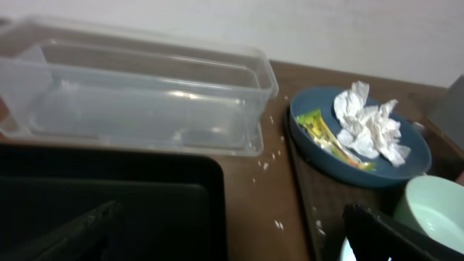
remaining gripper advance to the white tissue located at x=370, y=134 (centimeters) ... 25
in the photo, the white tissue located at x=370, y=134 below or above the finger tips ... above
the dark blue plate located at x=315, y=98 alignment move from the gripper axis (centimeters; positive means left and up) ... [-14, -6]
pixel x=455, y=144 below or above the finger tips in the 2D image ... above
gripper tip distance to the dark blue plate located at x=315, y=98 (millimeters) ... 356
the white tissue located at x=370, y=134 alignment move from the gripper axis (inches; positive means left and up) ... [-8, -4]
